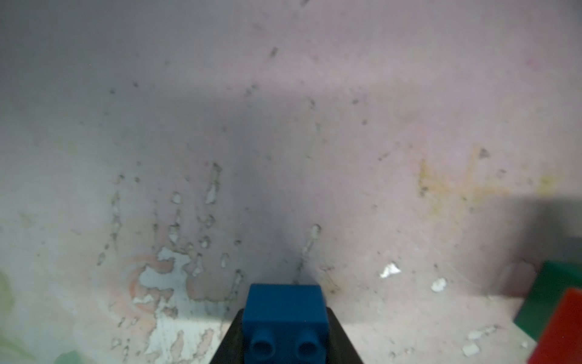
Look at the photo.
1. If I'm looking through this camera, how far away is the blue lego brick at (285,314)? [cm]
7.6 cm.
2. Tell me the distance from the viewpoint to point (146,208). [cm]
8.4 cm.
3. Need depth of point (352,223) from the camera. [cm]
8.3 cm.
